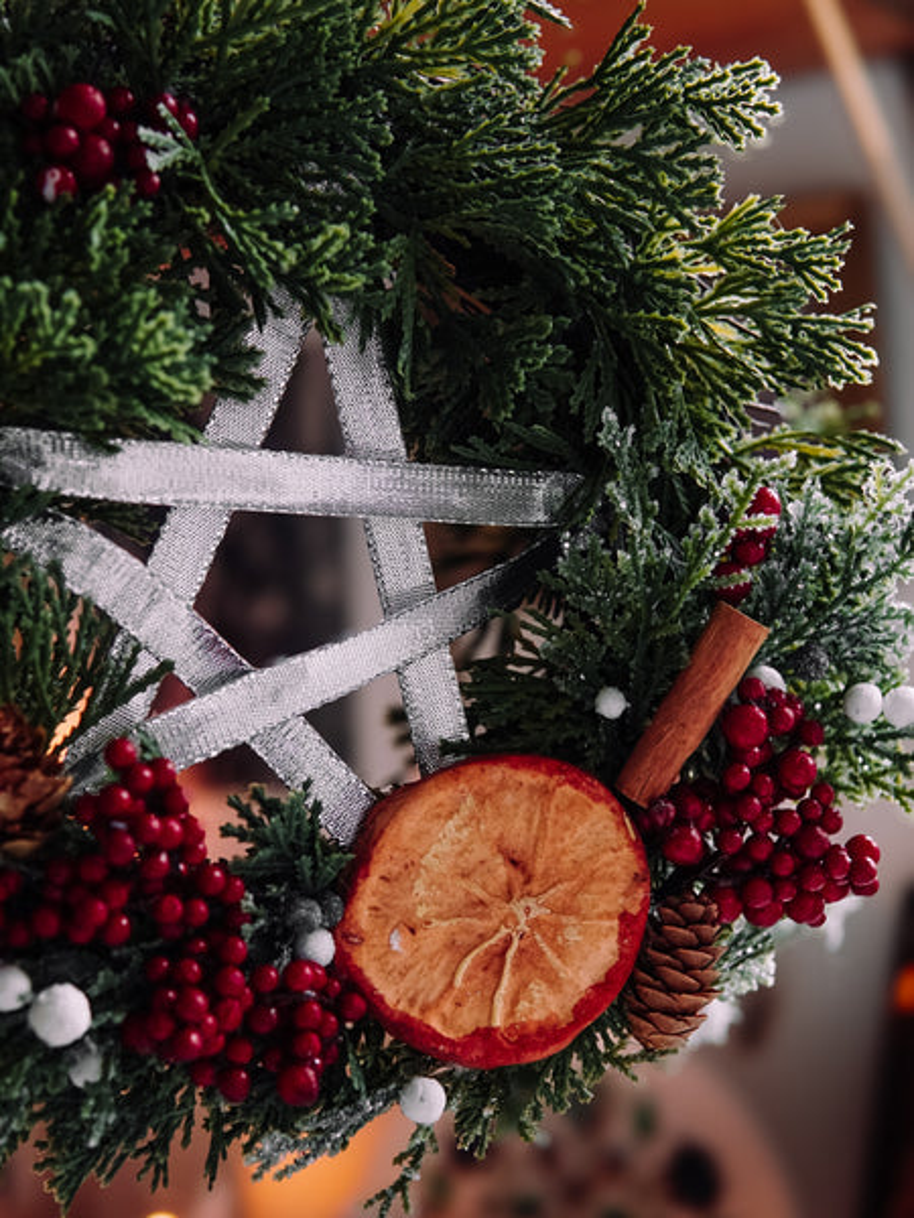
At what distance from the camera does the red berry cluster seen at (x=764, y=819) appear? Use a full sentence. The distance between the lens and the red berry cluster seen at (x=764, y=819) is 0.368 m.
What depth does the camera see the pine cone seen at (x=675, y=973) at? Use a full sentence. The range from the camera to the pine cone seen at (x=675, y=973) is 0.366 m.
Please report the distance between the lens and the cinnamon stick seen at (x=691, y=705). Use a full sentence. In camera coordinates, the cinnamon stick seen at (x=691, y=705) has a depth of 0.369 m.
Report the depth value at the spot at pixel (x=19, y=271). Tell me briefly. The depth of the spot at pixel (x=19, y=271) is 0.305 m.
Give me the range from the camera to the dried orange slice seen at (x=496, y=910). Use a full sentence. From where the picture was taken, the dried orange slice seen at (x=496, y=910) is about 0.360 m away.
